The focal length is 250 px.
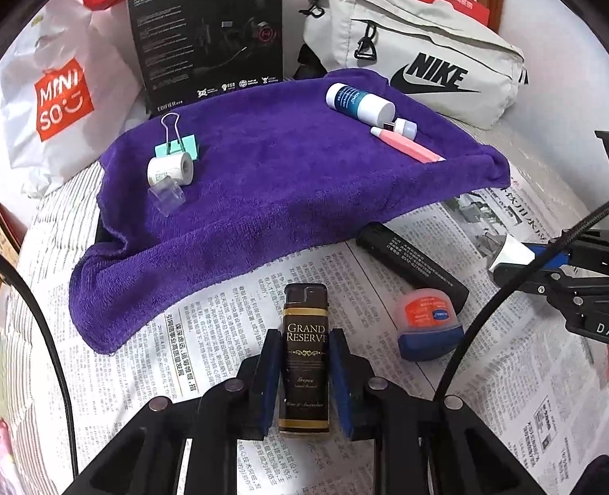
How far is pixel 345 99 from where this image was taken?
244 millimetres

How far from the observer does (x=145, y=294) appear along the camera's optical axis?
118 millimetres

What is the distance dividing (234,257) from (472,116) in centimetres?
41.7

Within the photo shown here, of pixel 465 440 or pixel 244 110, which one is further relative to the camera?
pixel 244 110

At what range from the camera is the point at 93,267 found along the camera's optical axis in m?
0.103

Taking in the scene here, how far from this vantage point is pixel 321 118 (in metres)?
0.258

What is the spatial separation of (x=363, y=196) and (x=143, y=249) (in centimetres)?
14.6

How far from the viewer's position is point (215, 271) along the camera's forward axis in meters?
0.135

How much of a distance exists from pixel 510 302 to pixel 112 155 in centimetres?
36.6

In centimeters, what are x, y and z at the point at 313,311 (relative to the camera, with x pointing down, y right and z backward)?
(3.2, 0.4, -12.2)

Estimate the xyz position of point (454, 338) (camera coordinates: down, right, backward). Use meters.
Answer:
(0.044, 0.076, -0.104)

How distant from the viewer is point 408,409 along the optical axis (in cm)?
6.0

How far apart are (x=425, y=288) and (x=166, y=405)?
0.131 m

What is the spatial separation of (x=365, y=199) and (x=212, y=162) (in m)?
0.143

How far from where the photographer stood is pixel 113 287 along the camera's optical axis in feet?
0.336

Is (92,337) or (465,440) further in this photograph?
(92,337)

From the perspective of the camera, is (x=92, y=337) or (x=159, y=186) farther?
(x=159, y=186)

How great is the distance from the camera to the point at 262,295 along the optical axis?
0.459 feet

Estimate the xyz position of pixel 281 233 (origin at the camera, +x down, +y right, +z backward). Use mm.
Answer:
(-8, -13, -138)

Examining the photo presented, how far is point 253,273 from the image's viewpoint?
0.485ft

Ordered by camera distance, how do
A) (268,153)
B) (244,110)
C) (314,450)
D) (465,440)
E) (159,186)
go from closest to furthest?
(465,440), (314,450), (159,186), (268,153), (244,110)

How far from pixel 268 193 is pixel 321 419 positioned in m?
0.151

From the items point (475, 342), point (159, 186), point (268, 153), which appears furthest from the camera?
point (268, 153)
